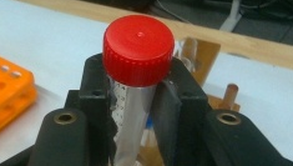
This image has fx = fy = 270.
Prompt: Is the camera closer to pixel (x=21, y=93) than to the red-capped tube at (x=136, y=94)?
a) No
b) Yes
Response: a

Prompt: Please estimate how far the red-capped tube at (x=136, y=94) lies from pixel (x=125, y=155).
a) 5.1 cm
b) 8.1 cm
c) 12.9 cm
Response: a

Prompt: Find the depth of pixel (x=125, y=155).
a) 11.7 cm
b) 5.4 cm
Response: a

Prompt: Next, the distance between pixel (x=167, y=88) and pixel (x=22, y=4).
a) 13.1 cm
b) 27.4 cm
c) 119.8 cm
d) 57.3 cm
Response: d

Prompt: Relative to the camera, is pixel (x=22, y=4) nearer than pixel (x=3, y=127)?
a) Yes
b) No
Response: b

